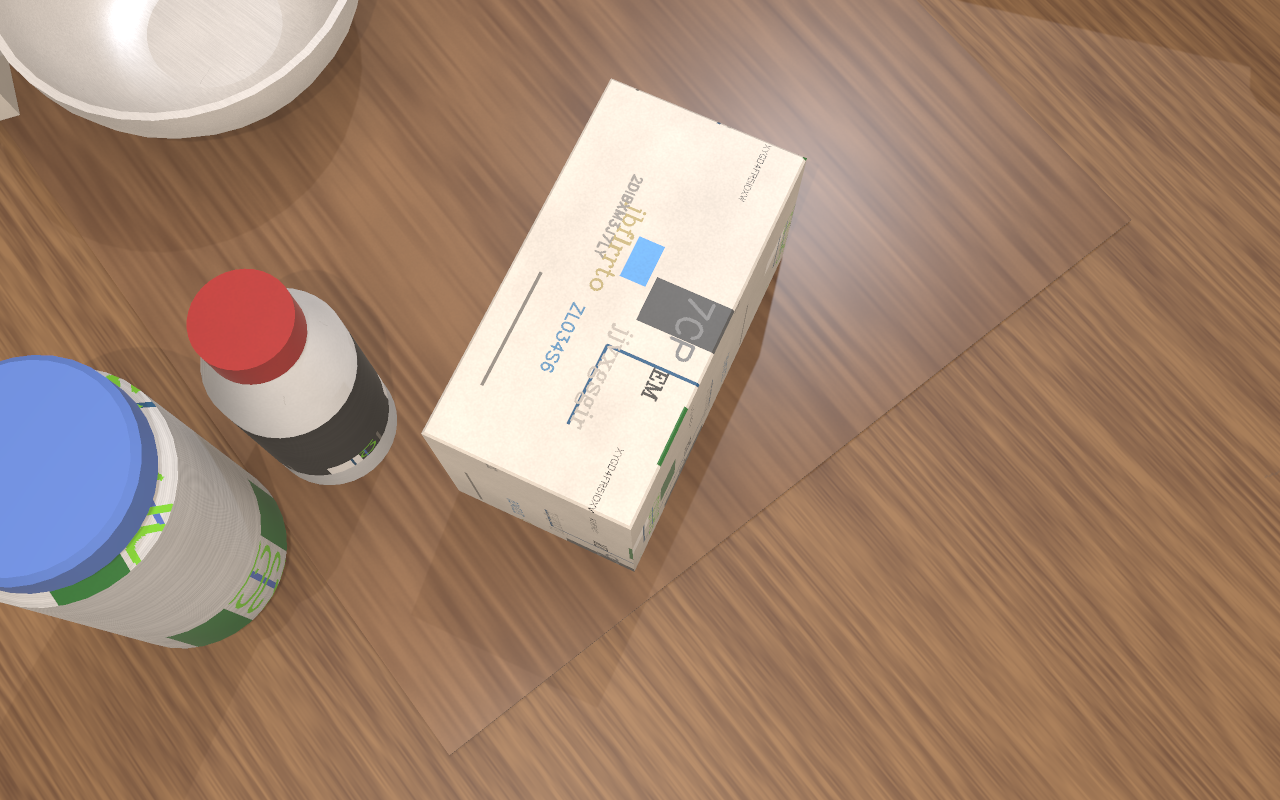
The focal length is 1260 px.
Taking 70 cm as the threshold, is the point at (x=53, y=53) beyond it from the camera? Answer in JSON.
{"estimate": false}
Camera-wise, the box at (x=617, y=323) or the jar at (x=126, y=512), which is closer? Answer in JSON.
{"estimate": "jar"}
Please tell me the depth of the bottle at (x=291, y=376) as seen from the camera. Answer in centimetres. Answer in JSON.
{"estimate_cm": 36.0}
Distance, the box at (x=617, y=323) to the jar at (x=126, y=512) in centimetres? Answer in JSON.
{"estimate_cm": 14.7}
